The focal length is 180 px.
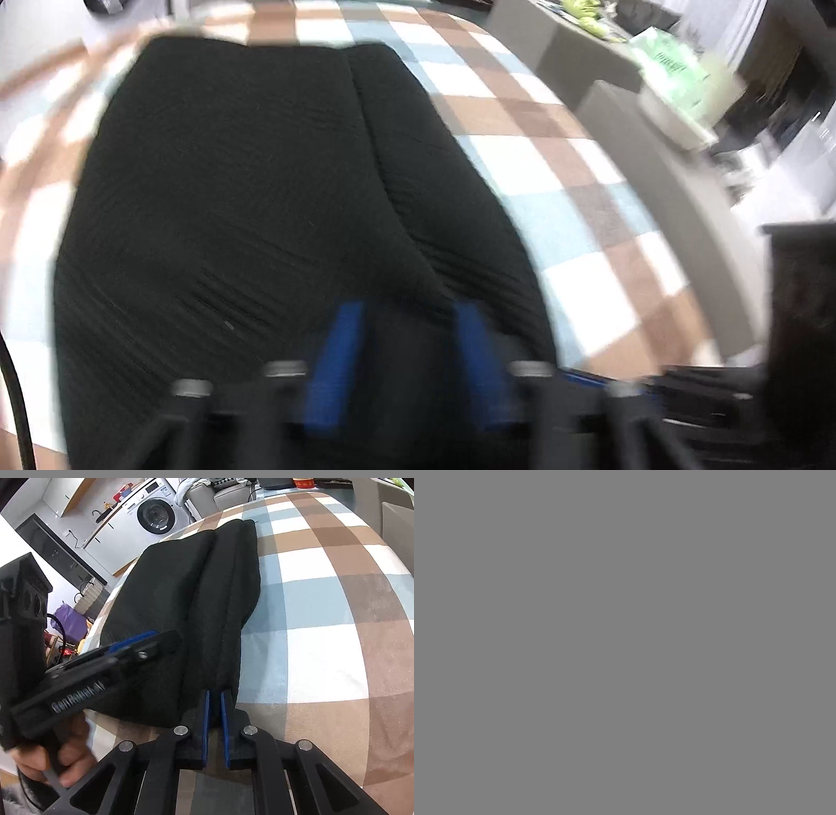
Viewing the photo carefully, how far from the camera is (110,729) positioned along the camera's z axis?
20.4 centimetres

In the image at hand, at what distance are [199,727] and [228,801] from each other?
0.255ft

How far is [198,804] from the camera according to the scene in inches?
4.02

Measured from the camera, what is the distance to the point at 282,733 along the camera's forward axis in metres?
0.106

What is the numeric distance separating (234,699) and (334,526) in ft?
1.021

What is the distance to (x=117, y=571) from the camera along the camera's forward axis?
2.821m

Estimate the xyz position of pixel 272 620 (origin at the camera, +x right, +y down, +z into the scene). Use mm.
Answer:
(61, -25, 158)

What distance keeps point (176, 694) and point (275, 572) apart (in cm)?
17.4

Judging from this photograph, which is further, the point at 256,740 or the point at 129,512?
the point at 129,512

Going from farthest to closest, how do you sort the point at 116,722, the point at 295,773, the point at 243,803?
the point at 116,722
the point at 243,803
the point at 295,773

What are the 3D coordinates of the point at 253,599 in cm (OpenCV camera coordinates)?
(4.9, -5.0, 18.0)

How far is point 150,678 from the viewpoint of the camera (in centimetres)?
16.1

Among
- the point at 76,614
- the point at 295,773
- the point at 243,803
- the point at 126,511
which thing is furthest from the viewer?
the point at 126,511

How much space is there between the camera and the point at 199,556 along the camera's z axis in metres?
0.234

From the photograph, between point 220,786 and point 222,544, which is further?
point 222,544

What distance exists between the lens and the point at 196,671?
15.8 centimetres

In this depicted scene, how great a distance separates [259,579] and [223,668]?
0.384 feet

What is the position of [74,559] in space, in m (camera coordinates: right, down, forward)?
(-2.406, -1.581, 2.237)

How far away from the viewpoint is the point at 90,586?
134.9 cm

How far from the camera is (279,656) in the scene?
13.7 centimetres

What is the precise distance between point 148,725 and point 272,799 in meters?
0.149

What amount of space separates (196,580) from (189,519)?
200.5 centimetres

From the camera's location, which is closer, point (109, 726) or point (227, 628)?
point (227, 628)
